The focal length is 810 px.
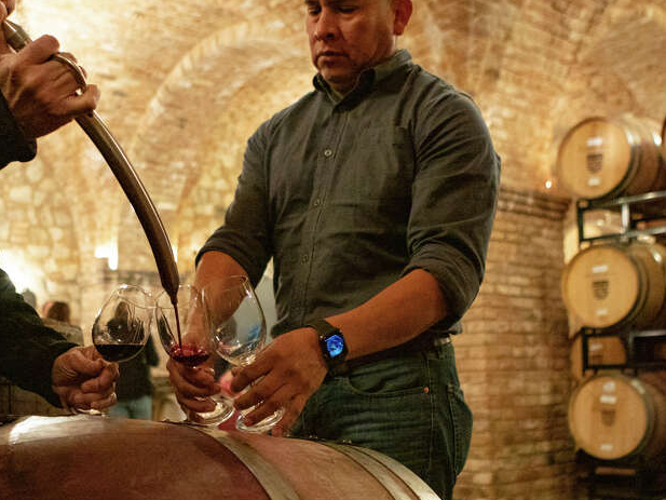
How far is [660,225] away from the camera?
7.95m

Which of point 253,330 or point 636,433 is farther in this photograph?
point 636,433

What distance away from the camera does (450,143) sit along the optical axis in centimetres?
176

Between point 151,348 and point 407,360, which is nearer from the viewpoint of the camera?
point 407,360

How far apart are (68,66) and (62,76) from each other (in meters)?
0.02

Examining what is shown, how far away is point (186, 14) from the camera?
9.01 metres

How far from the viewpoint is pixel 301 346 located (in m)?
1.43

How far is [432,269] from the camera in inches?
63.0

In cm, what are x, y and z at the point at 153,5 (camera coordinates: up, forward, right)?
(265, 876, -195)

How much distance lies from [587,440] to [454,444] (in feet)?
18.8

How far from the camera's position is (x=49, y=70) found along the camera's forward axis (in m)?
1.14

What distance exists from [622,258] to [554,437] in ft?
5.60

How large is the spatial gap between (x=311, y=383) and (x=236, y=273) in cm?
57

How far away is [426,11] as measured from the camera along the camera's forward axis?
7111 millimetres

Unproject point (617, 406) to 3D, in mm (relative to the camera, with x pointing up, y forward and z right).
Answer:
(-1278, 6918, 2272)

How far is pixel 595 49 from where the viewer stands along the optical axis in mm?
10377

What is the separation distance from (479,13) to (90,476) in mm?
6451

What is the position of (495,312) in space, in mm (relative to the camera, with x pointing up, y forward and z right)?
(-536, 7090, 1346)

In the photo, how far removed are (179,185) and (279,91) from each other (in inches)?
72.8

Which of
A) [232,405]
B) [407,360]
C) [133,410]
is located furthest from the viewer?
[133,410]

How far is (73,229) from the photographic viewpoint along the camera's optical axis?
11118 mm

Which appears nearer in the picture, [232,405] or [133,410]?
[232,405]

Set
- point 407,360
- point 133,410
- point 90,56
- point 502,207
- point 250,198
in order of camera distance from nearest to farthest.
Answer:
point 407,360
point 250,198
point 133,410
point 502,207
point 90,56
